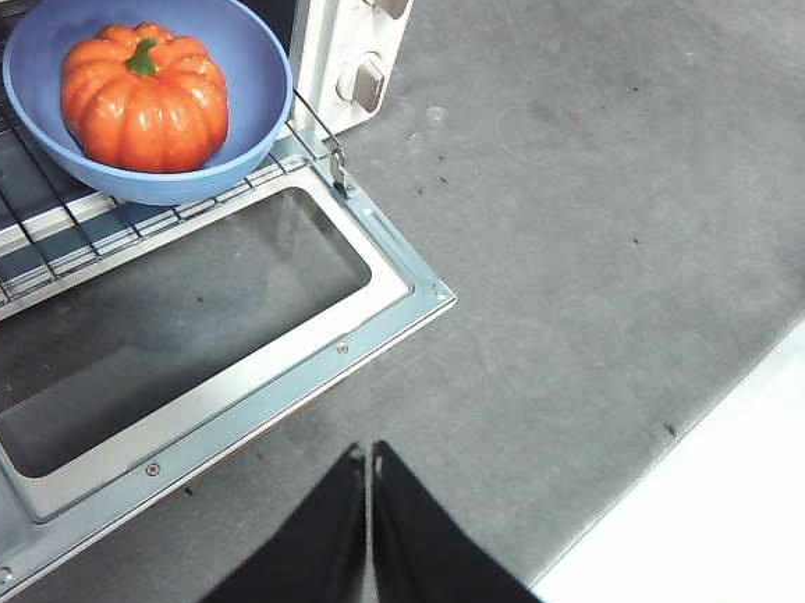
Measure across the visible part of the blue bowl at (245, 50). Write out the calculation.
Actual size ≈ 13.4 cm
Edge pixels: (24, 18), (268, 149)
Apparent size = √((268 - 24)² + (149 - 18)²) = 277 px
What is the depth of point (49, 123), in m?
0.320
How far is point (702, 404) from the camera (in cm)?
45.9
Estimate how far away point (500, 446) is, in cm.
41.0
